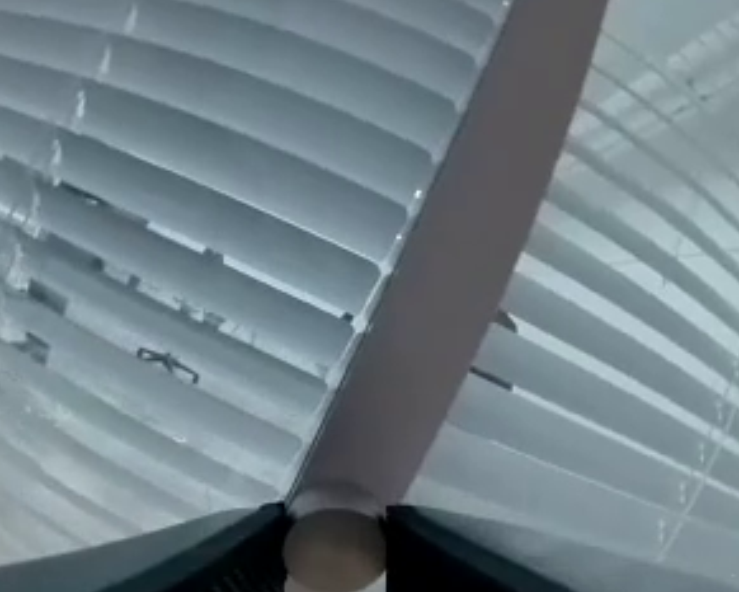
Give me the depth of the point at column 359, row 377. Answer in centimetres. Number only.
11
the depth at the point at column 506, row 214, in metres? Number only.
0.12
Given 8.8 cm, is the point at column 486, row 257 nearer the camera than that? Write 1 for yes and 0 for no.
0
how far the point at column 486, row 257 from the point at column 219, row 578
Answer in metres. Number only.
0.11
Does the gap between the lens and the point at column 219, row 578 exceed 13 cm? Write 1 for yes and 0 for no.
0
